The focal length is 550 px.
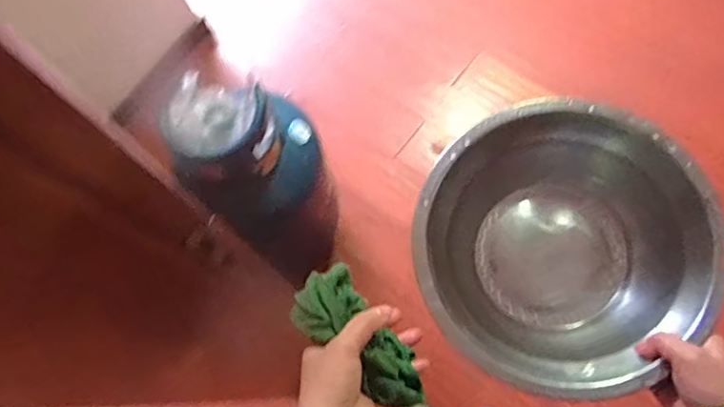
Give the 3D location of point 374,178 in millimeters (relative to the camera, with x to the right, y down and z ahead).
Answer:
(32, -63, 1457)

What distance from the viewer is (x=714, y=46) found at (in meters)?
1.513

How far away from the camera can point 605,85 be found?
1.636m

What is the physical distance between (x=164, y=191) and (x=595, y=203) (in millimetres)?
420

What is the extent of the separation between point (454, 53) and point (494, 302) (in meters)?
1.119

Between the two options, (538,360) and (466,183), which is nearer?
(538,360)

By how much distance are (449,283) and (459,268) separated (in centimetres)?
2.3

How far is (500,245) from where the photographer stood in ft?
1.897

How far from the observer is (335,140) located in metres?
1.455

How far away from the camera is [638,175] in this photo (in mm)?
548

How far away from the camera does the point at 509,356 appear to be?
50.9cm

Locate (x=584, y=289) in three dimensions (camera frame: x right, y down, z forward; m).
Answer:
(0.227, 0.088, 0.562)

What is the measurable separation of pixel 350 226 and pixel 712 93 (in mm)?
1015

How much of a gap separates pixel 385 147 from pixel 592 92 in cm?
65.0

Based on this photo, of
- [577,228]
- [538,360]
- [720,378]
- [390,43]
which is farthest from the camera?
[390,43]

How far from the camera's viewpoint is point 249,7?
162.4 cm

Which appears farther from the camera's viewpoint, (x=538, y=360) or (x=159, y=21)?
(x=159, y=21)

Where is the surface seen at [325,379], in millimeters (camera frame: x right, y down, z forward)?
(-28, 136, 418)

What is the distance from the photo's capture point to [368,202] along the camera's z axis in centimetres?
145.1

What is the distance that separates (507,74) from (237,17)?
30.51 inches

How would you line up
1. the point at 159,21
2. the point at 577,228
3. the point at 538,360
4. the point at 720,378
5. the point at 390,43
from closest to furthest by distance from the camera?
the point at 720,378, the point at 538,360, the point at 577,228, the point at 159,21, the point at 390,43

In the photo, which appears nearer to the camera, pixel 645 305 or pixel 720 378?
pixel 720 378

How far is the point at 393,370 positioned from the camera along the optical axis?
0.450 m
